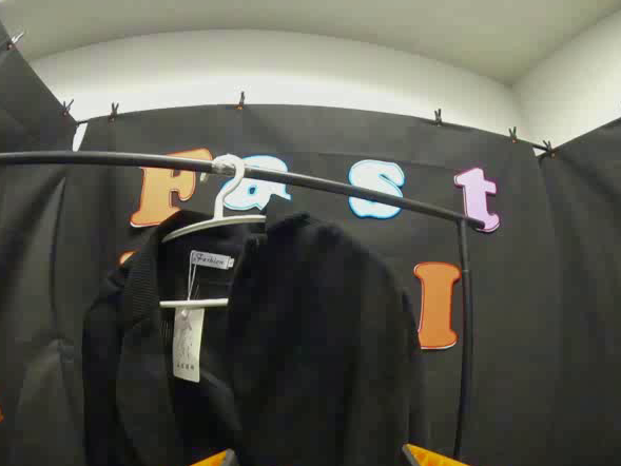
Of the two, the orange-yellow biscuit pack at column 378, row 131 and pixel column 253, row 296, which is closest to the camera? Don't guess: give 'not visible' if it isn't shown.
not visible
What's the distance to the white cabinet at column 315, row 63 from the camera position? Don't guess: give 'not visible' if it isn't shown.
not visible
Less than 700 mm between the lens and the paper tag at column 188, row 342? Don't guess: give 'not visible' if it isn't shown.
Yes
